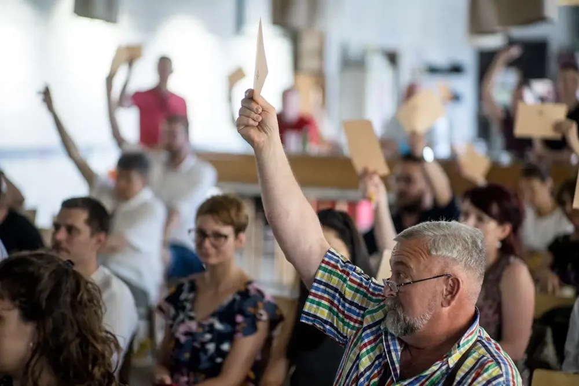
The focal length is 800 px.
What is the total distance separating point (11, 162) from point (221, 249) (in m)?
3.82

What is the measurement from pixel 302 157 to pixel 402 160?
9.20 ft

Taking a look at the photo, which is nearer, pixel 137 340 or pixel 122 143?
pixel 137 340

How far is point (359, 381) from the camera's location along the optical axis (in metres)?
1.61

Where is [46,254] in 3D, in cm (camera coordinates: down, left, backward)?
(14, 58, -188)

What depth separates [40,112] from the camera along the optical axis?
20.3ft

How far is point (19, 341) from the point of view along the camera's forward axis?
1771mm

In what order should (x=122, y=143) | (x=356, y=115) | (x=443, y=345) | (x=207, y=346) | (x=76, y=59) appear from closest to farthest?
(x=443, y=345) < (x=207, y=346) < (x=122, y=143) < (x=76, y=59) < (x=356, y=115)

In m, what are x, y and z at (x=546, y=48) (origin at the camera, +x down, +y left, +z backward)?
(-2.26, -4.02, -12.46)

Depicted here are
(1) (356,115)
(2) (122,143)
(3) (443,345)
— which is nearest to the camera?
(3) (443,345)

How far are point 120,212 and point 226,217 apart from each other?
1586 millimetres

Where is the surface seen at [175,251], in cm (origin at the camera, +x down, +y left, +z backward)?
(31, 59, -413)

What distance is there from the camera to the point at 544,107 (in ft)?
10.0

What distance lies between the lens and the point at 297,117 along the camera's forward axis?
7309 mm

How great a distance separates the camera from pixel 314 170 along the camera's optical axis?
6.96m

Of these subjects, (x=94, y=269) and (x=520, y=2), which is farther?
(x=520, y=2)

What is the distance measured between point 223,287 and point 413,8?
35.0ft

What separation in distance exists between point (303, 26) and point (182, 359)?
133 inches

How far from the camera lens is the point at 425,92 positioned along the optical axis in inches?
149

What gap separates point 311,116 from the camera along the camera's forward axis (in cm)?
971

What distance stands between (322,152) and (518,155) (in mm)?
1751

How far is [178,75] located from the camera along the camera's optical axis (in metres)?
8.33
